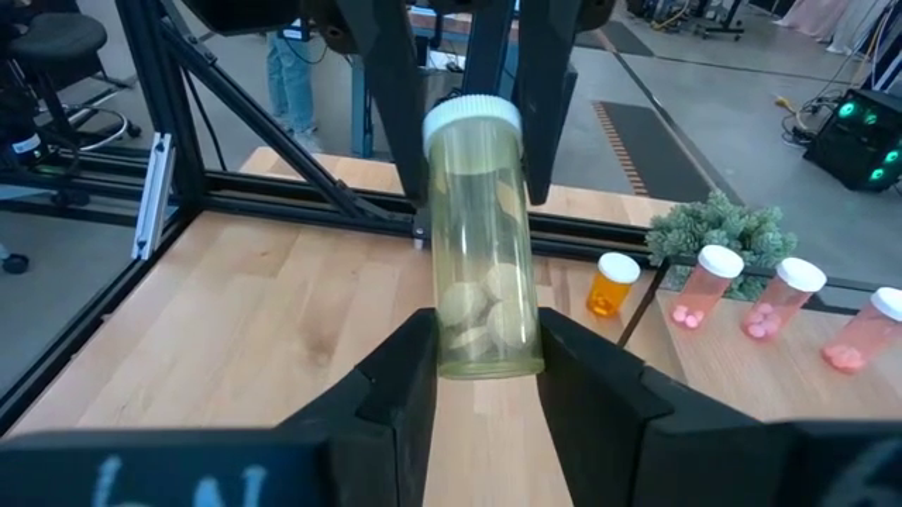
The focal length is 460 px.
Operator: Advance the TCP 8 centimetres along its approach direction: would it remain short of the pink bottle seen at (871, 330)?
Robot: yes
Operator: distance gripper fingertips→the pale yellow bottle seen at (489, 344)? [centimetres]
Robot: 1.8 centimetres
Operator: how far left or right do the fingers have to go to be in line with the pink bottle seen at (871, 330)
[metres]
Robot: 0.270 metres right
